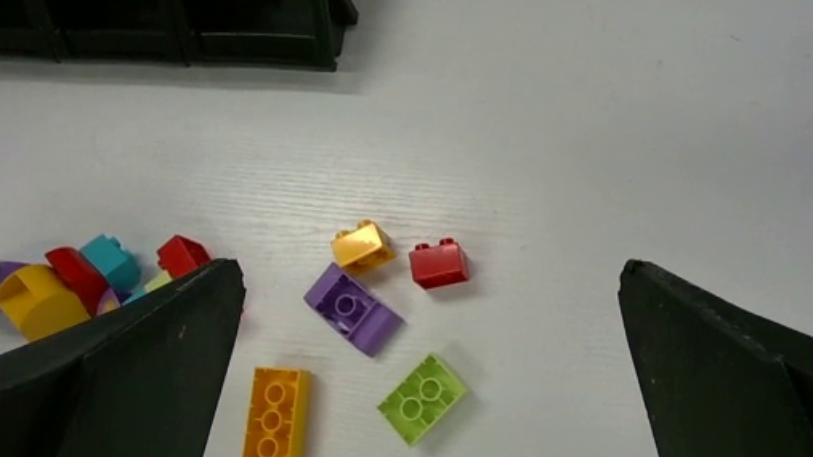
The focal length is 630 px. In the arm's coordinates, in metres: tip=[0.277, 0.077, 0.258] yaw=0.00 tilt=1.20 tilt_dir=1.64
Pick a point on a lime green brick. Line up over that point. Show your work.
Lime green brick: at (430, 388)
Spot straight below the gripper: (515, 357)
Offset right in the image ≈ -0.050 m
Offset up in the image ≈ -0.018 m
Image right, in the arm's axes = (cos(yaw), sin(yaw)) = (cos(0.00), sin(0.00)) = (1.000, 0.000)
Image up, in the arm's axes = (-sin(yaw), cos(yaw)) = (0.000, 1.000)
Move = offset right · image right + offset up · image up = -0.050 · (1.000, 0.000) + (-0.018) · (0.000, 1.000) = (-0.050, -0.018) m
New position = tip + move = (0.277, 0.077) + (-0.050, -0.018) = (0.227, 0.059) m
Length of the move = √((-0.050)² + (-0.018)²) = 0.053 m
Already lined up (within 0.02 m)? 0.053 ≥ 0.02, so no
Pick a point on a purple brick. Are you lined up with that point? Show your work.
Purple brick: at (339, 299)
Spot straight below the gripper: (515, 357)
Offset right in the image ≈ -0.108 m
Offset up in the image ≈ 0.037 m
Image right, in the arm's axes = (cos(yaw), sin(yaw)) = (cos(0.00), sin(0.00)) = (1.000, 0.000)
Image up, in the arm's axes = (-sin(yaw), cos(yaw)) = (0.000, 1.000)
Move = offset right · image right + offset up · image up = -0.108 · (1.000, 0.000) + 0.037 · (0.000, 1.000) = (-0.108, 0.037) m
New position = tip + move = (0.277, 0.077) + (-0.108, 0.037) = (0.169, 0.114) m
Length of the move = √((-0.108)² + 0.037²) = 0.114 m
Lined up (within 0.02 m)? 0.114 ≥ 0.02, so no
